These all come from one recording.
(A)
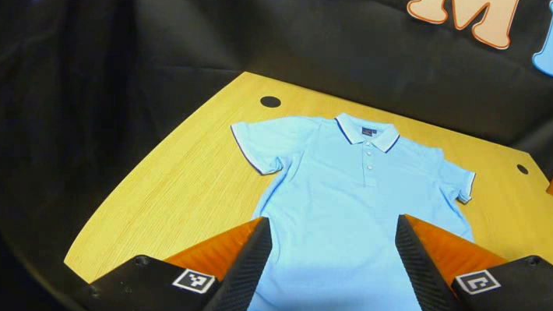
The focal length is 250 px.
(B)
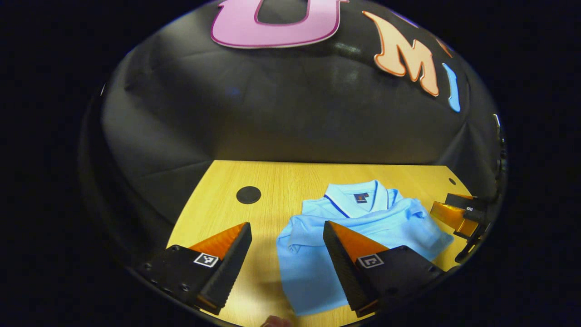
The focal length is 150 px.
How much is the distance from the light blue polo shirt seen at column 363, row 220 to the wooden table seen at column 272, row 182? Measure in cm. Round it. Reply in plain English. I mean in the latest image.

About 20 centimetres, straight-line.

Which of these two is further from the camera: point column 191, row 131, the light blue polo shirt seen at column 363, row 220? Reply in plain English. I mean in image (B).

Point column 191, row 131, it's more distant.

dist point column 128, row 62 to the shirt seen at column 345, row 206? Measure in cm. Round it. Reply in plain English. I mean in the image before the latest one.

roughly 75 centimetres

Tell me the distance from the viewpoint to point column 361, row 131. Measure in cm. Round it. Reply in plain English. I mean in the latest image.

I'd estimate 32 centimetres.

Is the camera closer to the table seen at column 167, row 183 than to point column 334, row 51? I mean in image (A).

yes

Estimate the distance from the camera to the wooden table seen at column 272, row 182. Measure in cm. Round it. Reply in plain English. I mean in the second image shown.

I'd say 31 centimetres.

